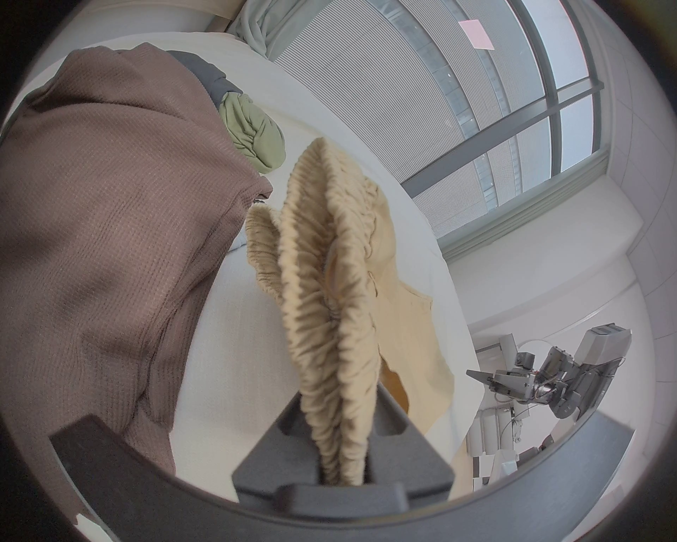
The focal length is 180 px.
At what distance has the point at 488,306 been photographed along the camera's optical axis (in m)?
1.605

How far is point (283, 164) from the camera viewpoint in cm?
24.6

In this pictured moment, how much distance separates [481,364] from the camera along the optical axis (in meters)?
1.873

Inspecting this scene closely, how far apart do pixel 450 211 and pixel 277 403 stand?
6.281 feet

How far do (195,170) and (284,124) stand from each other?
301 millimetres

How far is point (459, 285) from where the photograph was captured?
186.2 centimetres

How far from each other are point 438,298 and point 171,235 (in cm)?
69.3

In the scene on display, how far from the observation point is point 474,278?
1.769 meters

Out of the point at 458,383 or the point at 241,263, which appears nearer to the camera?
the point at 241,263

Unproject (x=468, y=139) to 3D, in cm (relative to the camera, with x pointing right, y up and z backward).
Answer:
(100.1, 101.1, -102.2)

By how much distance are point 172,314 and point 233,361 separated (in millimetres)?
53

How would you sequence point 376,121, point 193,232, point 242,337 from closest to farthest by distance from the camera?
point 193,232 → point 242,337 → point 376,121

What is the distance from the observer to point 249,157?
0.622ft

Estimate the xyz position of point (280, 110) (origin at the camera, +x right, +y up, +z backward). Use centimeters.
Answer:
(-12.7, 35.6, -31.1)

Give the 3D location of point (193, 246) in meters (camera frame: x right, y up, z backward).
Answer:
(-0.090, 0.016, -0.095)

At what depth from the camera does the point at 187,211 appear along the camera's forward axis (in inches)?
3.66

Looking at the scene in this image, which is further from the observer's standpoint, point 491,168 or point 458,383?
point 491,168

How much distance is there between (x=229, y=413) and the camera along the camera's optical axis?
90 mm

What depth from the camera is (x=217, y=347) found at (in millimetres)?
106

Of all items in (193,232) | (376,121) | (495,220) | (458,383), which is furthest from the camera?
(495,220)

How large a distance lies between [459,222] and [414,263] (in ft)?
5.186

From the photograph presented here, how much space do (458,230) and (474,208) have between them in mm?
276
